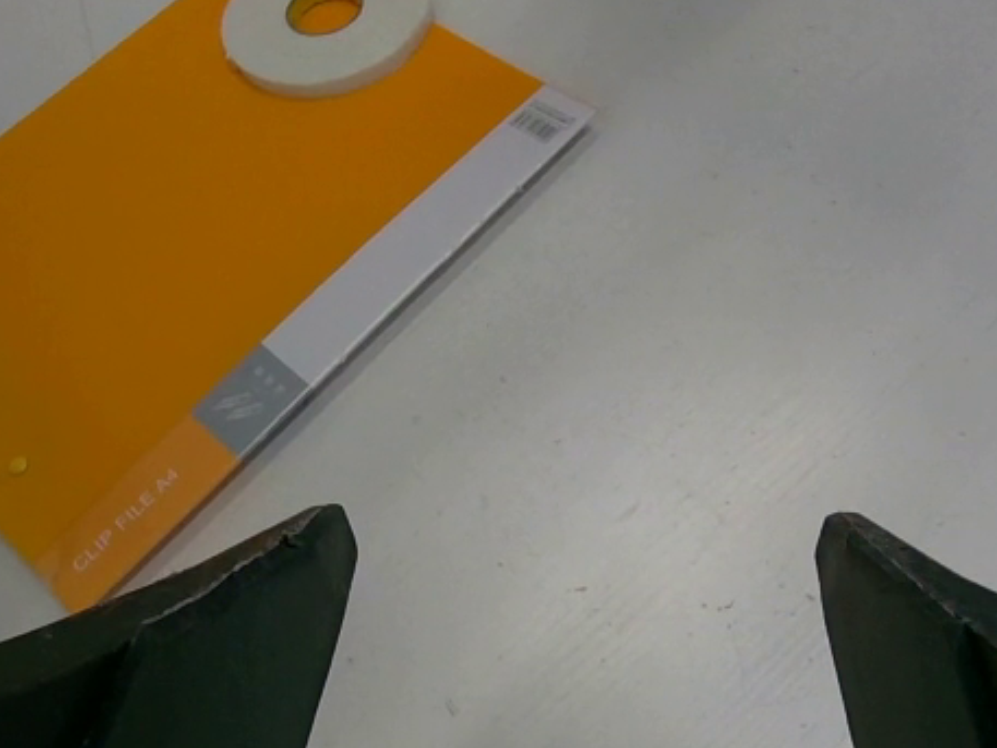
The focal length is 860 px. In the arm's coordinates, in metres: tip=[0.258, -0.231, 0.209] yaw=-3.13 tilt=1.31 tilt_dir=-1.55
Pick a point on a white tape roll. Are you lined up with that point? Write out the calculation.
White tape roll: pixel (295, 64)
Where the gripper would land if lowered vertically: (621, 687)
Error right in the picture ≈ -0.163 m
Error up in the picture ≈ 0.303 m
Picture right, in the arm's axes = (cos(yaw), sin(yaw)) = (cos(-3.13), sin(-3.13)) = (-1.000, -0.012)
Picture up, in the arm's axes = (-sin(yaw), cos(yaw)) = (0.012, -1.000)
Move = error right × picture right + error up × picture up = -0.163 × (-1.000, -0.012) + 0.303 × (0.012, -1.000) = (0.167, -0.301) m
Goal = tip + move = (0.258, -0.231) + (0.167, -0.301) = (0.425, -0.532) m
Distance to move = √(0.167² + (-0.301)²) = 0.344 m
Lined up (within 0.02 m)? 0.344 ≥ 0.02, so no
